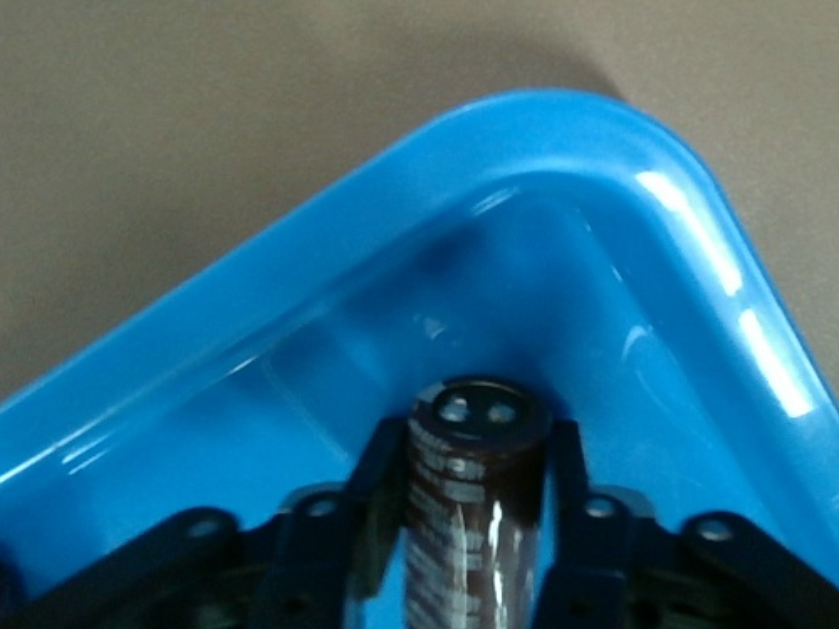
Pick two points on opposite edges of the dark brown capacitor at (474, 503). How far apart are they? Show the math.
Physical size ≈ 2.8 cm
Opposite edges: (410, 502), (541, 505)
Size in the image = sqrt((541 - 410)^2 + (505 - 502)^2) = 131 px
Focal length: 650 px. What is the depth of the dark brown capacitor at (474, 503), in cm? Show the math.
Depth = focal length * physical size / size in the image = 650 * 2.8 / 131 = 13.9 cm
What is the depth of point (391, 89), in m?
0.14
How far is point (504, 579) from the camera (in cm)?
13.7
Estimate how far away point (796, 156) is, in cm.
14.3
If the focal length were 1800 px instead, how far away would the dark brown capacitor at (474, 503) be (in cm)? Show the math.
Depth = focal length * physical size / size in the image = 1800 * 2.8 / 131 = 38.5 cm
